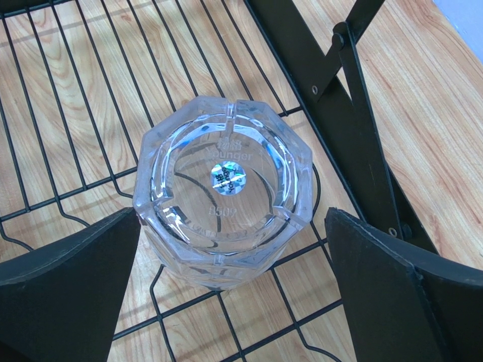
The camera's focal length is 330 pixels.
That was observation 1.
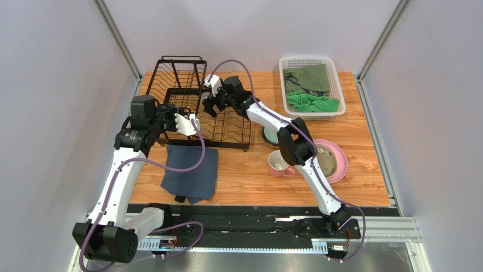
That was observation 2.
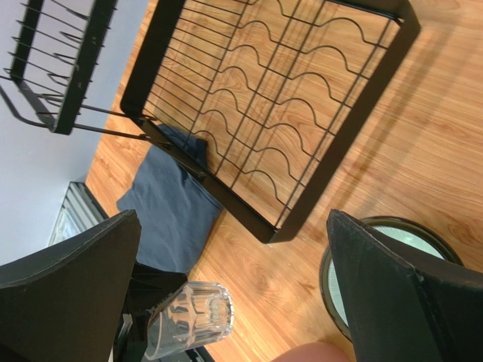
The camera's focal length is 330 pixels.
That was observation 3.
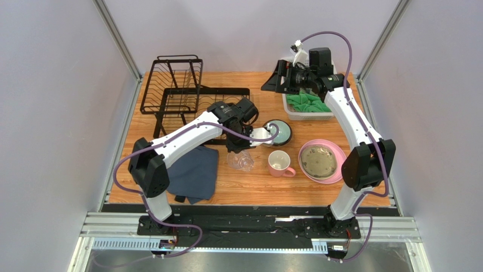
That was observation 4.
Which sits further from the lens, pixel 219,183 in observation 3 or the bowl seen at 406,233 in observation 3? pixel 219,183 in observation 3
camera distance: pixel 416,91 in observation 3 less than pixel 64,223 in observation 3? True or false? true
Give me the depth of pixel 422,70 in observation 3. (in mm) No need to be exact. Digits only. 349
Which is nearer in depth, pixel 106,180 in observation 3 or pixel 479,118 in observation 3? pixel 479,118 in observation 3
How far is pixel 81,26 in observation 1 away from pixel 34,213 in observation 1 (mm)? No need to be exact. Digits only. 154
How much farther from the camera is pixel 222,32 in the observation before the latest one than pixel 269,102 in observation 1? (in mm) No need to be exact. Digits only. 283
